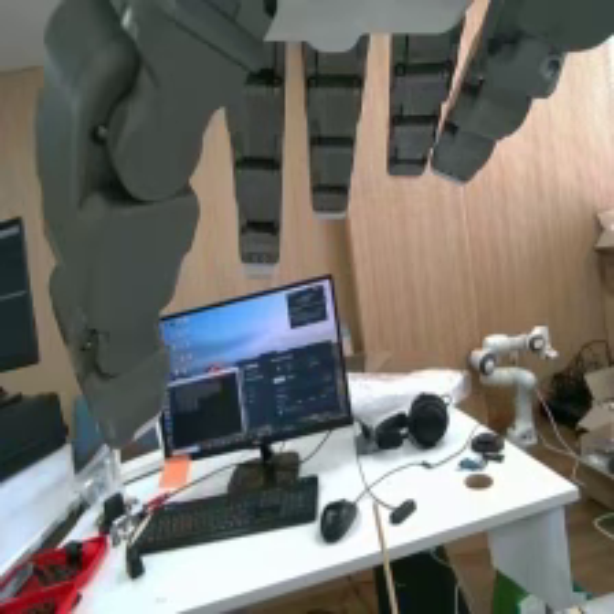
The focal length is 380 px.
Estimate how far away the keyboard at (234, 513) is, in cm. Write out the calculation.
Real span ≈ 42.3 cm
Opposite edges: (144, 531), (316, 498)
Apparent span = √((316 - 144)² + (531 - 498)²) = 175 px
Distance from the camera = focal length · real span / apparent span = 380 · 42.3 / 175 = 91.9 cm
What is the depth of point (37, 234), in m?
2.631
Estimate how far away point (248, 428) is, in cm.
104.7
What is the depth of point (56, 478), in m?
1.168
